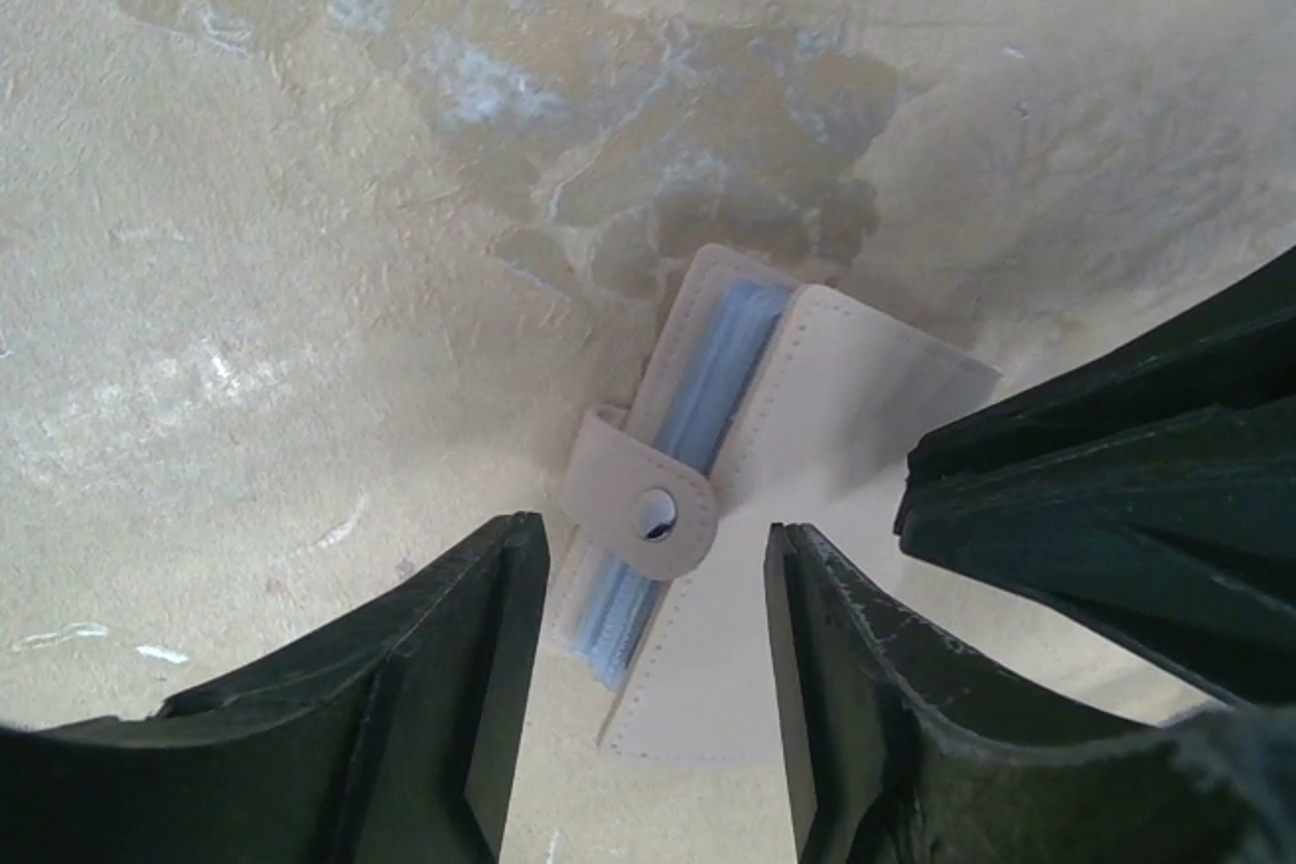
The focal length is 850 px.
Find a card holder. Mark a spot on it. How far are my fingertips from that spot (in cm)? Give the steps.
Where the fingertips would meet: pixel (654, 535), depth ≈ 14.8 cm
Card holder: pixel (857, 381), depth ≈ 17.0 cm
Forward = object depth - fingertip depth = 17.0 - 14.8 = 2.2 cm
Right of the fingertips ≈ 3.9 cm
Down from the fingertips ≈ -2.7 cm
Total distance = √(forward² + right² + down²) = √(2.2² + 3.9² + (-2.7)²) = 5.2 cm
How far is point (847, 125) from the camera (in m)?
0.19
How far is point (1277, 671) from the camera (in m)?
0.14
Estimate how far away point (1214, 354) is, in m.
0.14
